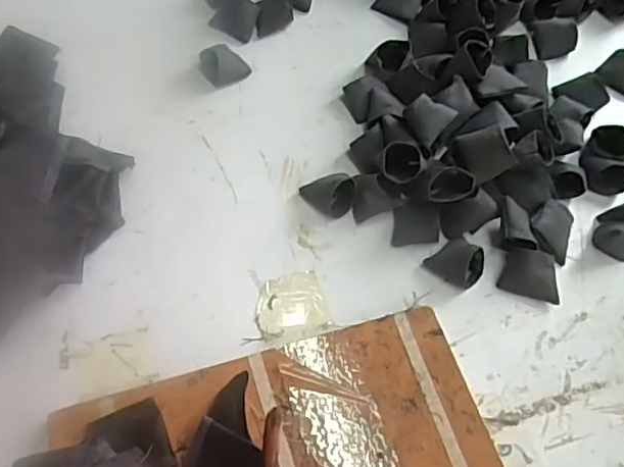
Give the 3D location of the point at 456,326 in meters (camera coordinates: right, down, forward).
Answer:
(0.107, 0.070, 0.442)

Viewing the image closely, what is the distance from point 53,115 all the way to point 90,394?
0.20 m

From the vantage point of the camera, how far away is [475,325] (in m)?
0.44

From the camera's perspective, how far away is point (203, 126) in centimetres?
50.5

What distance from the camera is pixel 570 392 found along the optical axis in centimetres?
43.0

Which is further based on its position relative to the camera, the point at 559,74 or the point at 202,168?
the point at 559,74

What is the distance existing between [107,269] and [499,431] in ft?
1.00

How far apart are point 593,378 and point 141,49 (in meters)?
0.47

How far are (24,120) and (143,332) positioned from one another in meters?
0.17

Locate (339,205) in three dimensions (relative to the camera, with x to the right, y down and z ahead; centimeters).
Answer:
(2.2, -2.2, 46.8)

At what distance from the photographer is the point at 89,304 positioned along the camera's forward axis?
1.364 ft

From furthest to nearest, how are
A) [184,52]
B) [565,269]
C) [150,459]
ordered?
[184,52]
[565,269]
[150,459]

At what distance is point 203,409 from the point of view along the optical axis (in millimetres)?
381

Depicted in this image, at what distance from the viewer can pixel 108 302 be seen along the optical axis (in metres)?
0.42

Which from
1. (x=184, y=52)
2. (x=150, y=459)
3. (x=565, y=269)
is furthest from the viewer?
(x=184, y=52)

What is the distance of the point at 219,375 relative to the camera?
0.39m

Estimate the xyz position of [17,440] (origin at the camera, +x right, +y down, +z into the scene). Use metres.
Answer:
(-0.191, 0.135, 0.370)

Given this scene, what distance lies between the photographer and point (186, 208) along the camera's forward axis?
0.47m

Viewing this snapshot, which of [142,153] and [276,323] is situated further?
[142,153]

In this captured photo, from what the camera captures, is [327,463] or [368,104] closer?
[327,463]

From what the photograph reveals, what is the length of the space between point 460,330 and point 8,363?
1.061ft

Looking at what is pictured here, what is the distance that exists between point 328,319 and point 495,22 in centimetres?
33.8

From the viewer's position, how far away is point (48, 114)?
1.333ft
